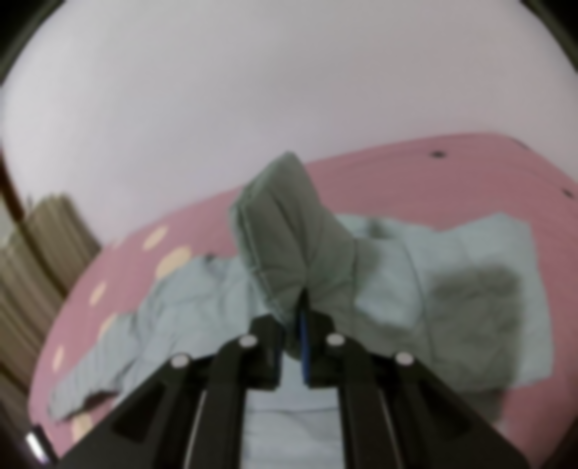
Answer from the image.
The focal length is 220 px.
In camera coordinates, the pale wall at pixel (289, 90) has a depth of 387 mm.
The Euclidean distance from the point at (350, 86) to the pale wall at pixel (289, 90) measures 130 mm.
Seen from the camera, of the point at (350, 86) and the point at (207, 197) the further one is the point at (207, 197).
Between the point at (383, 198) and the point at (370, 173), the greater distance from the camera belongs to the point at (370, 173).
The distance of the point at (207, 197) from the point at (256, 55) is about 385 mm.
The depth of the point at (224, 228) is 426 mm.
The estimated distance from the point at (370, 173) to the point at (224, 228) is 307 mm.
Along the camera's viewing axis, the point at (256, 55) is 336 mm out.
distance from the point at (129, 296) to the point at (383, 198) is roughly 539 mm
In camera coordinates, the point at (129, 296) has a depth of 382 mm.
